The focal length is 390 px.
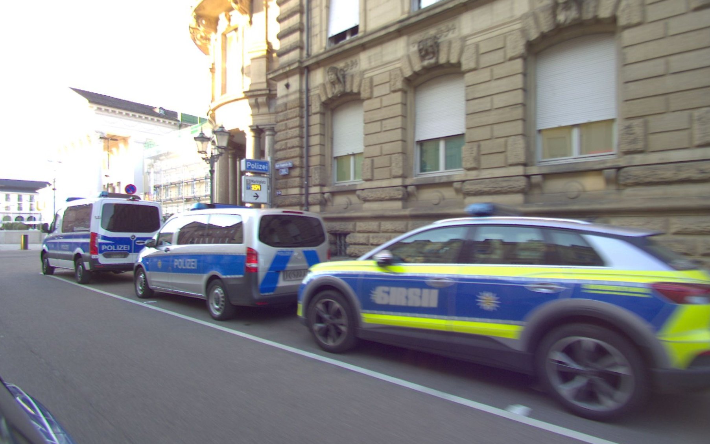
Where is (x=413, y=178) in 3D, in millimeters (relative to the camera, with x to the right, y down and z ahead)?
(1757, -1281, 11891)

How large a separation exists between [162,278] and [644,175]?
9772 millimetres

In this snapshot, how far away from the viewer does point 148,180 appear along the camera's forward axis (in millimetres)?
54744

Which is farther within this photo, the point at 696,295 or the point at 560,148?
the point at 560,148

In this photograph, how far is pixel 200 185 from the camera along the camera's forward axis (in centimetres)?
4747

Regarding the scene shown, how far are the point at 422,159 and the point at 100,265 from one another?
9.40 meters

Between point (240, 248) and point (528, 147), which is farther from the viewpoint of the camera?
point (528, 147)

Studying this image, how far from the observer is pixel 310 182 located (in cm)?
1433

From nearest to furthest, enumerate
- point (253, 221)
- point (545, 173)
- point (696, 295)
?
point (696, 295) < point (253, 221) < point (545, 173)

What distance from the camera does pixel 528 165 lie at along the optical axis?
968cm

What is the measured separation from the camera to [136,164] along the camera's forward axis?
60.2 metres

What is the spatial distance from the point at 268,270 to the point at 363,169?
7.10 metres

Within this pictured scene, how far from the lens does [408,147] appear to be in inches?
471

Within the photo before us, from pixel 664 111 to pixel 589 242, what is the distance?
258 inches

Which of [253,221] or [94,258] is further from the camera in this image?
[94,258]

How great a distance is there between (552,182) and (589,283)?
6921 mm

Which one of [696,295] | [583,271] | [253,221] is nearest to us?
[696,295]

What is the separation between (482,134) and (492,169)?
926 mm

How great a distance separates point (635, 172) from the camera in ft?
26.2

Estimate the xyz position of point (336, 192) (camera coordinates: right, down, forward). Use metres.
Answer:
(-0.66, -1.00, 13.66)

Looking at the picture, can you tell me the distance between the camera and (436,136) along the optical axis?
11598 millimetres

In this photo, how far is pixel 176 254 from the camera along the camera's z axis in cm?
745

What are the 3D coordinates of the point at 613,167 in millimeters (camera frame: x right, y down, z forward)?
(5530, -1139, 8444)
